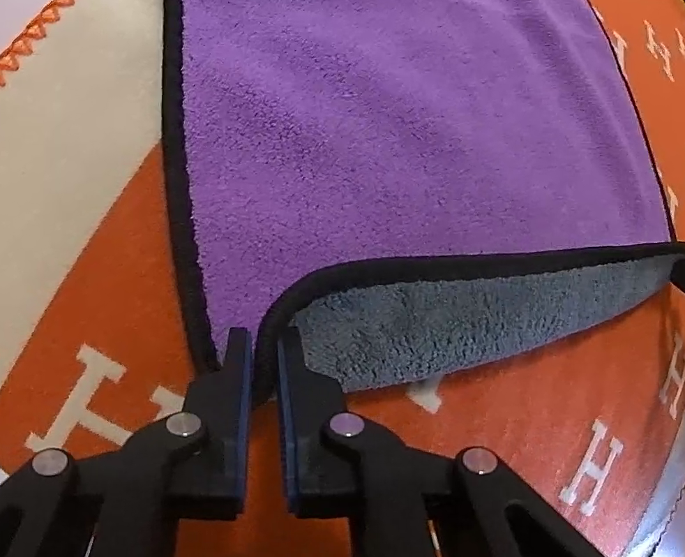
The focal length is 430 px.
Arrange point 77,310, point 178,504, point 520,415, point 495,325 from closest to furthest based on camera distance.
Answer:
point 178,504 → point 77,310 → point 495,325 → point 520,415

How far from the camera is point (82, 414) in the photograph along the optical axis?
0.117 metres

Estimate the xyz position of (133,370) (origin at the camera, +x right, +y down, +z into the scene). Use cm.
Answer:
(-6.5, 3.1, 12.4)

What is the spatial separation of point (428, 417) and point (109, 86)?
0.171m

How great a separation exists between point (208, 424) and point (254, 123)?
103 mm

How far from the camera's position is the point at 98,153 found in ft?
0.405

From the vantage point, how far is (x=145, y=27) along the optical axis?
0.131 meters

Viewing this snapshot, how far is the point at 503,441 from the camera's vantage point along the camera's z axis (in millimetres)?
169

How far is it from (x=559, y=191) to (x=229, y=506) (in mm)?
190

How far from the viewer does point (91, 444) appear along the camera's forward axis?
0.117 m

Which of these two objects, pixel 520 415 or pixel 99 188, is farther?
pixel 520 415

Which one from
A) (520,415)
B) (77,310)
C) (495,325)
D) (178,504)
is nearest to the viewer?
(178,504)

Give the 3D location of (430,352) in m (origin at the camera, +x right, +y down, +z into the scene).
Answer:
(0.030, 0.025, 0.140)

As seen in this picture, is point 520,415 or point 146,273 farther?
point 520,415

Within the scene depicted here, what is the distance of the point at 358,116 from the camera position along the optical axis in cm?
15.2

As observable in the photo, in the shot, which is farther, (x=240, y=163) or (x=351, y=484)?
(x=240, y=163)

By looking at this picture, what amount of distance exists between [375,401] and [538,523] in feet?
0.317

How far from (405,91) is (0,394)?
0.189 meters

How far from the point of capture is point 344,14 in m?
0.154

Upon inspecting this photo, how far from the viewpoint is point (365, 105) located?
0.153 meters

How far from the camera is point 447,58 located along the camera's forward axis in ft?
0.555

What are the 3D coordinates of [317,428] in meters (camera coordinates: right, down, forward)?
(-0.004, 0.029, 0.079)

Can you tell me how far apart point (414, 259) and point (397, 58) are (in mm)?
88
